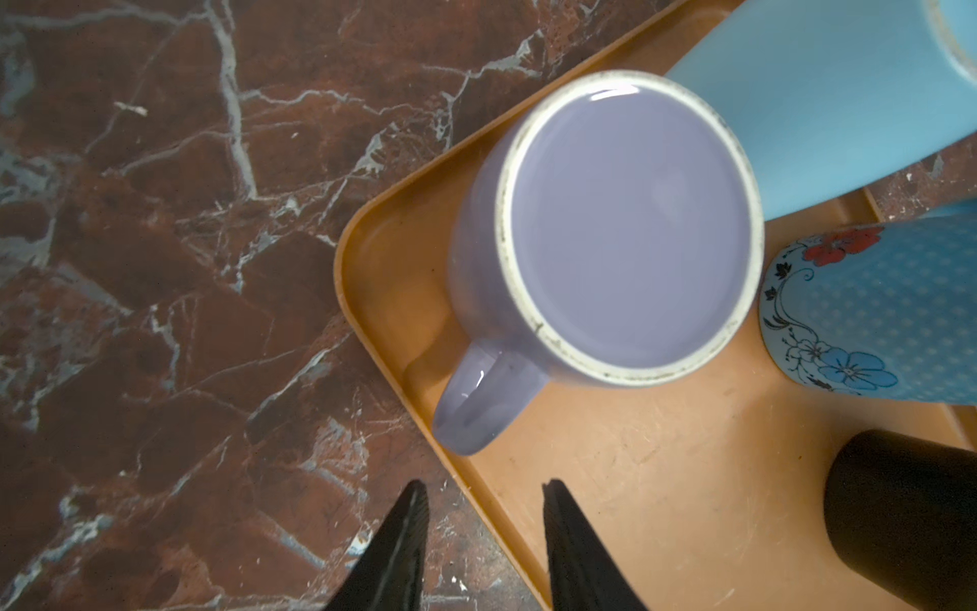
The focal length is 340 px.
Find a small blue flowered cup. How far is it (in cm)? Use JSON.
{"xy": [870, 294], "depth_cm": 14.8}
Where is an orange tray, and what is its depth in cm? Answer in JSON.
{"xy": [693, 463], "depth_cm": 18.4}
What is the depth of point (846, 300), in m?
0.15
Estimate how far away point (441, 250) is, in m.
0.16
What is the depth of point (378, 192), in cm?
16.1
